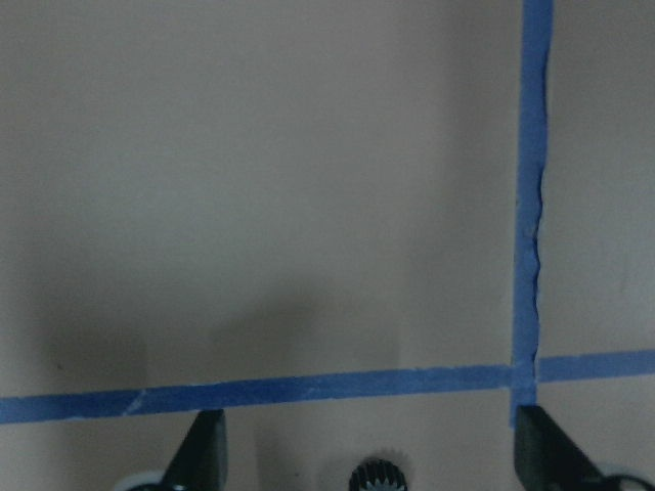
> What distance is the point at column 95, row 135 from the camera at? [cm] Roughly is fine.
~15 centimetres
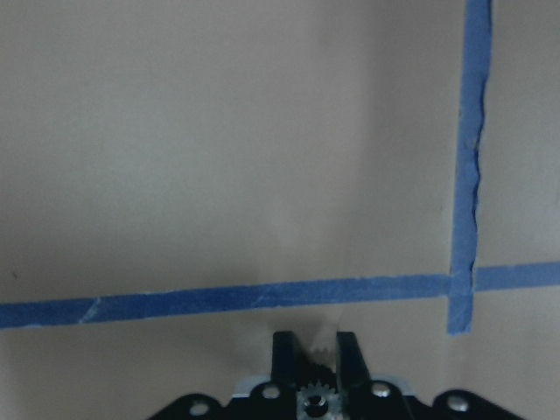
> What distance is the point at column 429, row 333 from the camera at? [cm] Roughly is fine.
~16 centimetres
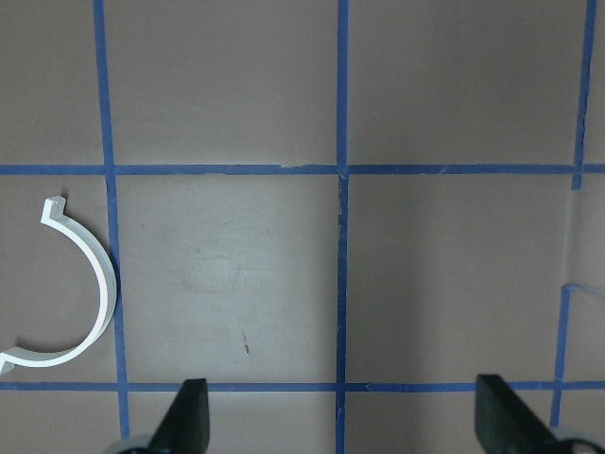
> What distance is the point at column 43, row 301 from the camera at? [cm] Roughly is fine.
~47 centimetres
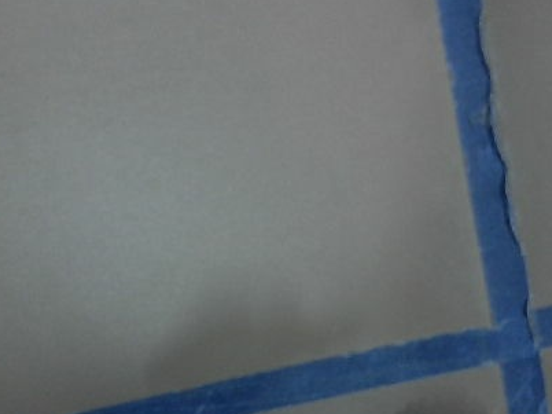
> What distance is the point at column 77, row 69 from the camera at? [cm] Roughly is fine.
~14 centimetres
